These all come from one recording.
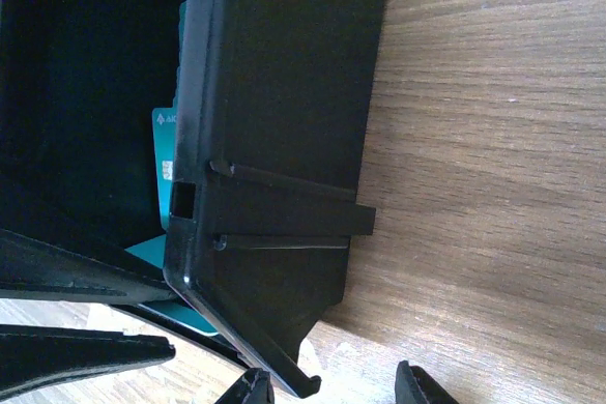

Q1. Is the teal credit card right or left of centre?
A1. left

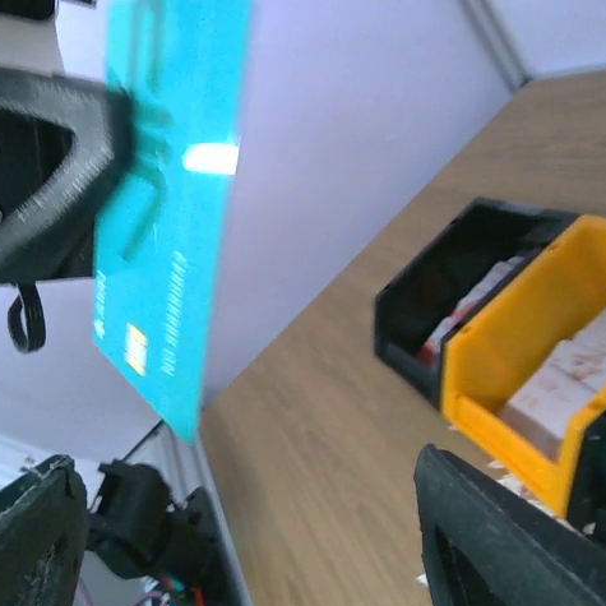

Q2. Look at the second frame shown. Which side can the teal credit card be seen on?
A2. left

